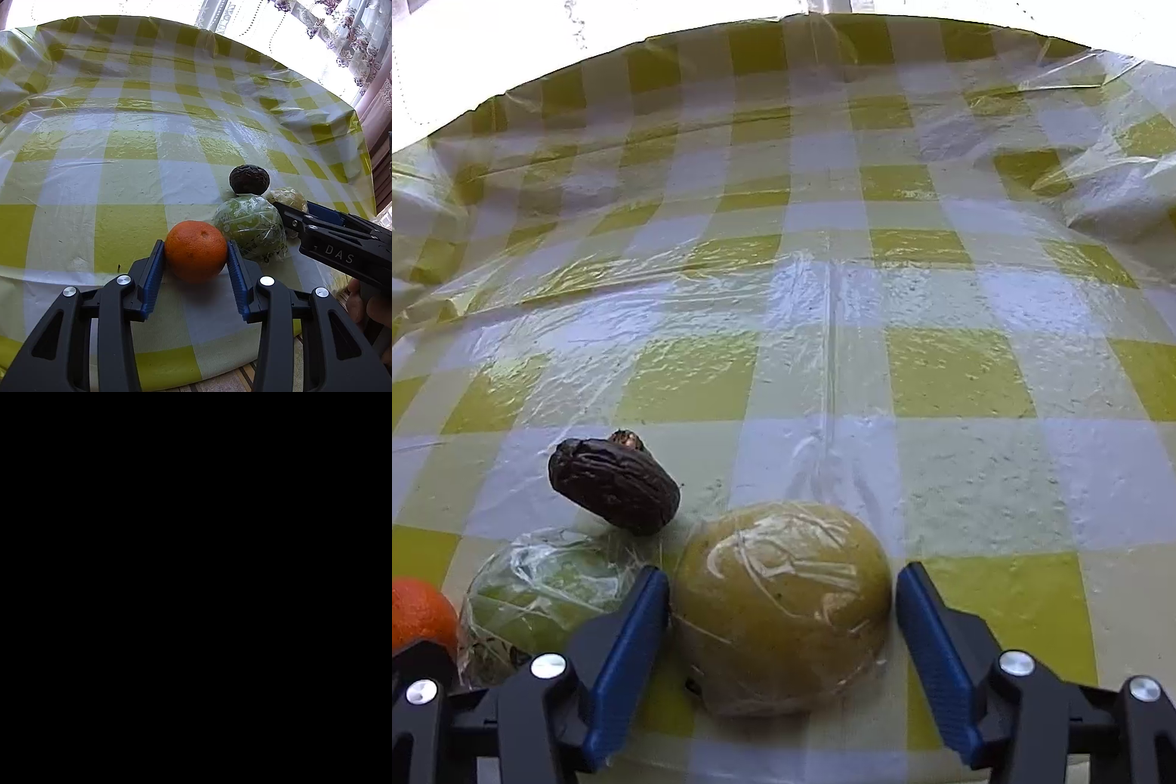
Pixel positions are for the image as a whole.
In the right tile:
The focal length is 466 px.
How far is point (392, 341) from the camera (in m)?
0.283
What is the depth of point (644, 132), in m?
0.374
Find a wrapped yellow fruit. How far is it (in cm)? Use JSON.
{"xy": [783, 605], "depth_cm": 10.0}
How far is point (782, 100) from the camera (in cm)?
35.9
